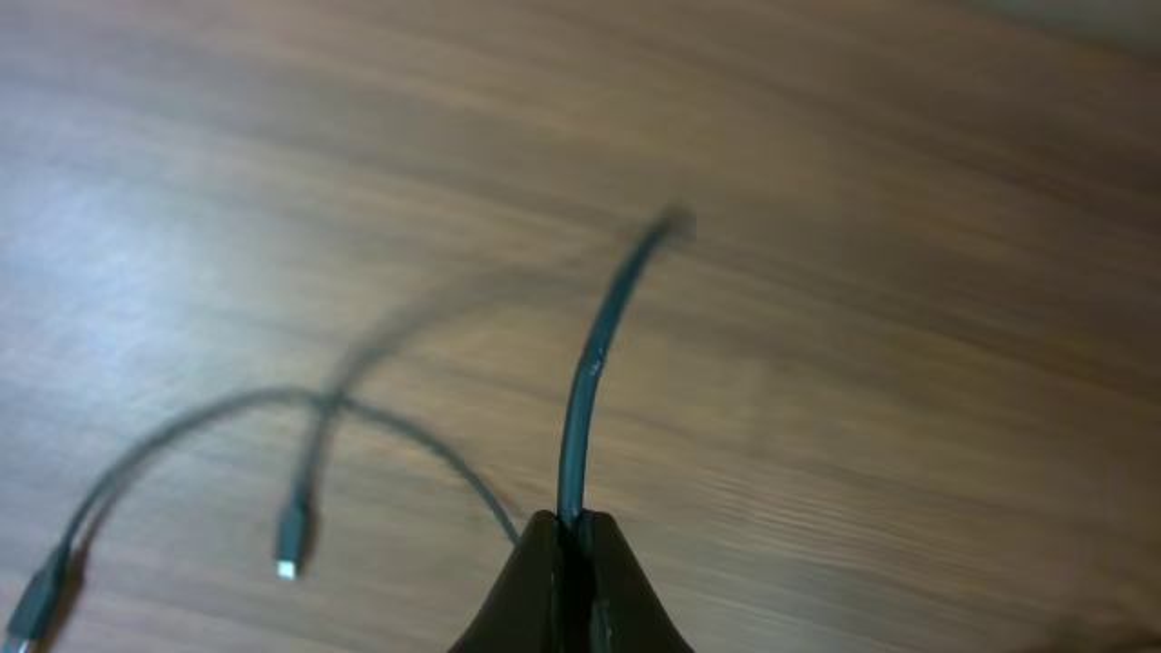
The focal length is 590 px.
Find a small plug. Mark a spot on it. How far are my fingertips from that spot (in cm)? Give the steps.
Where the fingertips would meet: pixel (573, 541), depth: about 9.5 cm
Small plug: pixel (296, 514), depth: about 27.2 cm
Ahead = object depth - fingertip depth = 27.2 - 9.5 = 17.7 cm
Right of the fingertips: about -12.9 cm
Down from the fingertips: about 5.3 cm
Straight-line distance = sqrt(ahead^2 + right^2 + down^2) = sqrt(17.7^2 + (-12.9)^2 + 5.3^2) = 22.5 cm
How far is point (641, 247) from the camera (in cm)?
32.8
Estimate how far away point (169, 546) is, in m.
0.263
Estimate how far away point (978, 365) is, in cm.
33.5
